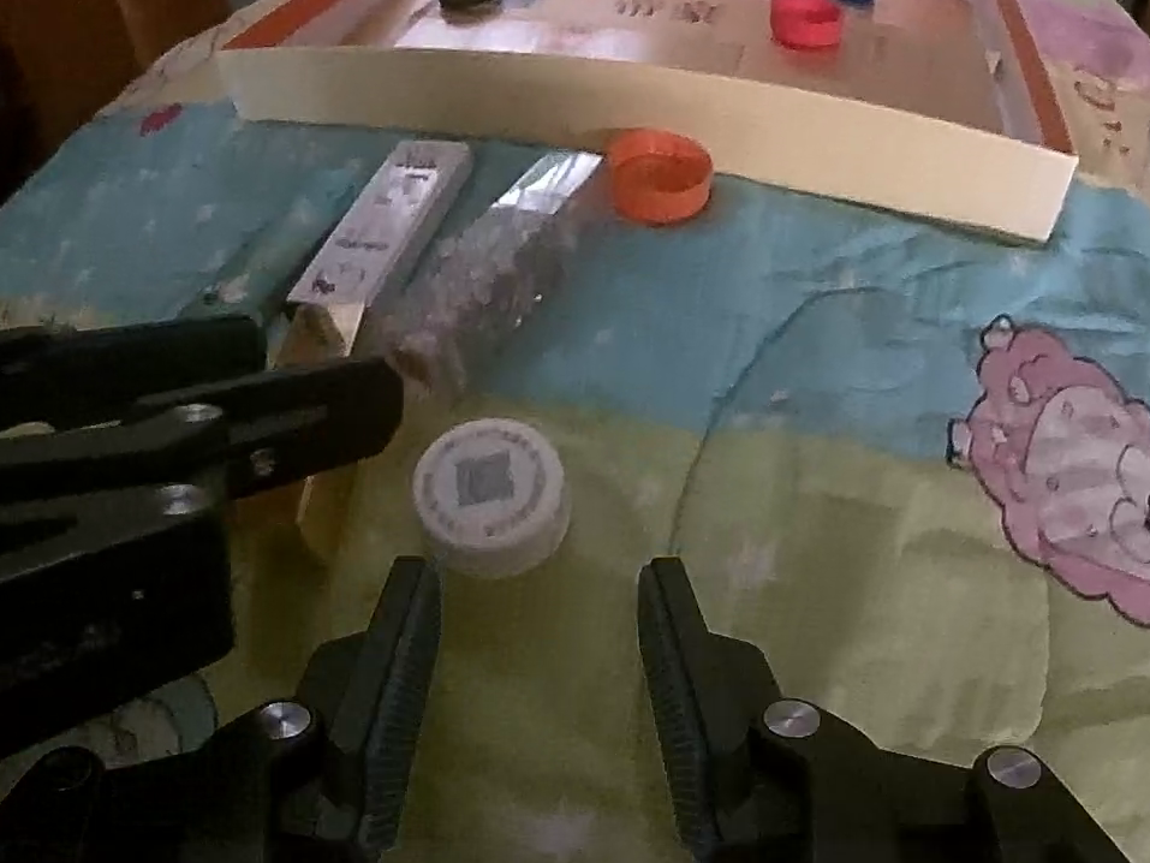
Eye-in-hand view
### If I put my fingers on the right side of the white QR-code cap @ (487, 487), from the camera's view, are they between the white QR-code cap @ (487, 487) and the orange cap @ (661, 172)?
Yes

### In a nearest-first ordering of the orange cap @ (661, 172) and the white QR-code cap @ (487, 487) by distance from the camera, would placing the white QR-code cap @ (487, 487) first be wrong or correct?
Correct

